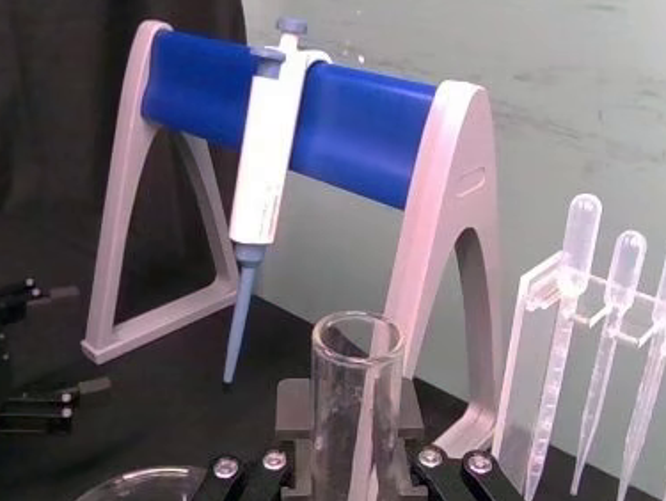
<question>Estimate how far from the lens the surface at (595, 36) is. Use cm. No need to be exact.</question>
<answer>68</answer>
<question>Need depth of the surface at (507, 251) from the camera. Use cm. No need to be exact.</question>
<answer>84</answer>
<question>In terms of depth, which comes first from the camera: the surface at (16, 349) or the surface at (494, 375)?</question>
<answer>surface at (494, 375)</answer>
